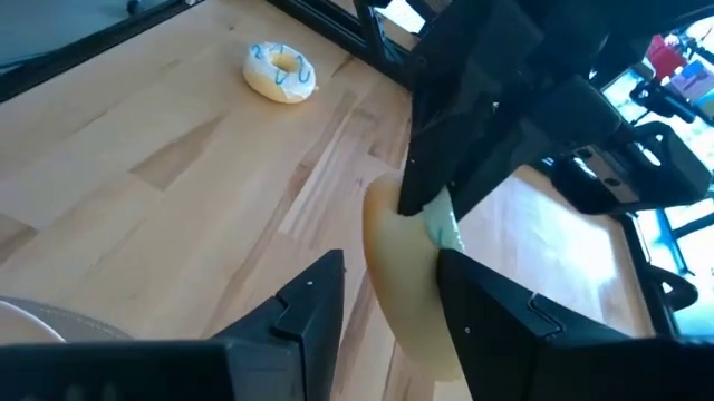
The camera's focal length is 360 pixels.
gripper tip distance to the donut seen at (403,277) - 0.7 centimetres
